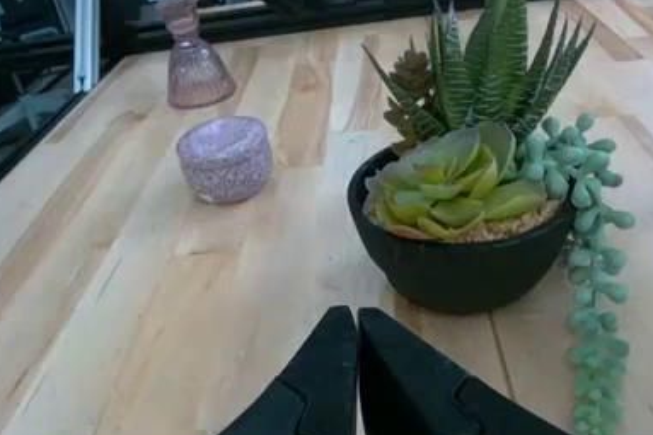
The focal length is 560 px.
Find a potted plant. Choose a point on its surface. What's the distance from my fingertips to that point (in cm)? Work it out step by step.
Where the fingertips would meet: at (367, 338), depth ≈ 10.9 cm
Potted plant: at (476, 200), depth ≈ 22.1 cm
Ahead = object depth - fingertip depth = 22.1 - 10.9 = 11.2 cm
Right of the fingertips ≈ 5.4 cm
Down from the fingertips ≈ -3.6 cm
Total distance = √(ahead² + right² + down²) = √(11.2² + 5.4² + (-3.6)²) = 12.9 cm
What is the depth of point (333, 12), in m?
0.65
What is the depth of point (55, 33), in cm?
70.6
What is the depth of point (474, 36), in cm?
24.9
